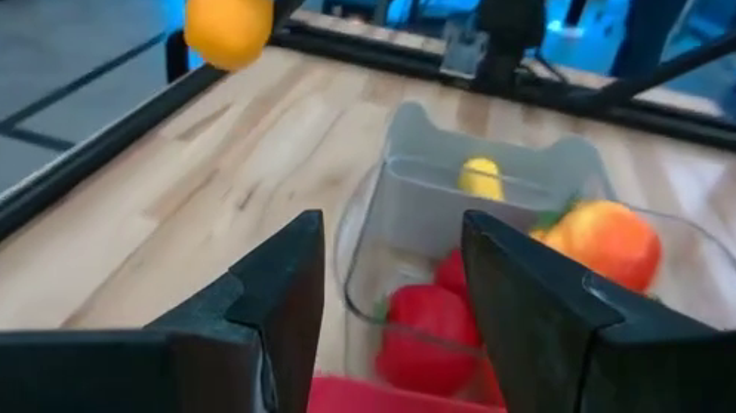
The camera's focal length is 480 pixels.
The end effector points straight at the orange oval fruit at (228, 6) after shifting 0.079 m to the left and 0.040 m up.
The horizontal offset in the image from the tool tip to the yellow elongated fruit at (474, 173) is 0.110 m to the right.
